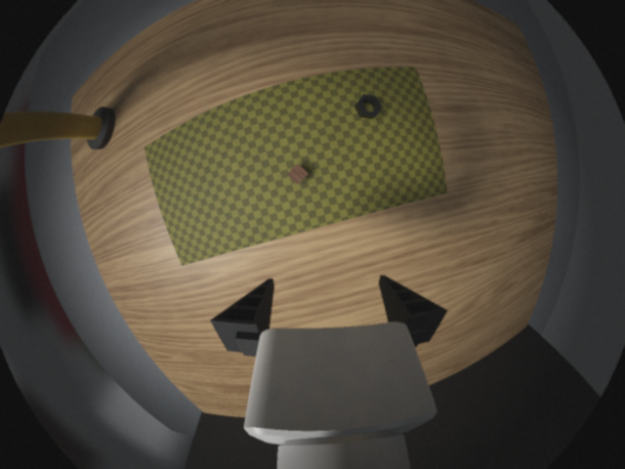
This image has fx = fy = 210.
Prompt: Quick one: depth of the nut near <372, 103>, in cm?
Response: 24.2 cm.

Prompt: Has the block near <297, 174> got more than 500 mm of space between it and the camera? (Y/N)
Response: N.

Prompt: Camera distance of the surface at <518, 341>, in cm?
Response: 42.3 cm.

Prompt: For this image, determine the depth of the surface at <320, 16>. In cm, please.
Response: 20.1 cm.

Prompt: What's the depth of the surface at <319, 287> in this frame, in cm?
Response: 33.2 cm.

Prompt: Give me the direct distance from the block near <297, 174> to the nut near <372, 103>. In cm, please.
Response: 15.2 cm.

